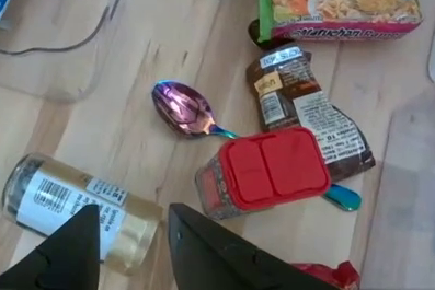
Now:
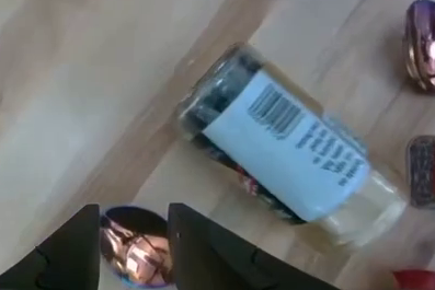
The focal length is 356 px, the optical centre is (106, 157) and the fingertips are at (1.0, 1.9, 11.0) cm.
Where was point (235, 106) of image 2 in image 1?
[25, 198]
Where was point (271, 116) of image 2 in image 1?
[49, 199]
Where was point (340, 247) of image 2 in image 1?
[130, 270]
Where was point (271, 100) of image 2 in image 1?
[46, 188]
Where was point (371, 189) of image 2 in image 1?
[130, 225]
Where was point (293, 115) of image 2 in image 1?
[63, 194]
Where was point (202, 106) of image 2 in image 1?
[11, 201]
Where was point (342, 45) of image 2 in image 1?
[128, 121]
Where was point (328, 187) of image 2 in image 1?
[101, 234]
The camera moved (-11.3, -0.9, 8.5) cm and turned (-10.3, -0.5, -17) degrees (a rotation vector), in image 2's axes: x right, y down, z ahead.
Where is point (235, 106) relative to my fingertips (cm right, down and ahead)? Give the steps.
Match in image 1: (25, 198)
Lens distortion: small
Without the rotation = (25, 198) rotated by (10.3, 0.5, 17) degrees = (29, 110)
Parallax in x = 29 - 235 = -206 px
Pixels from centre = 29 - 106 = -77 px
Depth = (focal length * move right - pixels from centre * move ahead) / parallax = (356 * (-11.3) - (-77) * 8.5) / (-206) = (-4022.8 - (-654.5)) / (-206) = -3368.3 / (-206) = 16.4 cm
Right of the camera = (x - centre x) * depth / focal length = (235 - 106) * 16.4 / 356 = 5.9 cm
Down from the camera = (y - centre y) * depth / focal length = (106 - 157) * 16.4 / 356 = -2.3 cm
Offset = (right, down, depth) - fingertips = (5.9, -2.3, 16.4) - (1.0, 1.9, 11.0) = (4.9, -4.2, 5.4) cm
Between the fingers? no
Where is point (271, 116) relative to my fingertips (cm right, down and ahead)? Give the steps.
Match in image 1: (49, 199)
Lens distortion: small
Without the rotation = (49, 199) rotated by (10.3, 0.5, 17) degrees = (52, 118)
Parallax in x = 52 - 271 = -219 px
Pixels from centre = 52 - 106 = -54 px
Depth = (focal length * move right - pixels from centre * move ahead) / parallax = (356 * (-11.3) - (-54) * 8.5) / (-219) = (-4022.8 - (-459)) / (-219) = -3563.8 / (-219) = 16.3 cm
Right of the camera = (x - centre x) * depth / focal length = (271 - 106) * 16.3 / 356 = 7.6 cm
Down from the camera = (y - centre y) * depth / focal length = (116 - 157) * 16.3 / 356 = -1.9 cm
Offset = (right, down, depth) - fingertips = (7.6, -1.9, 16.3) - (1.0, 1.9, 11.0) = (6.6, -3.8, 5.3) cm
Between the fingers? no
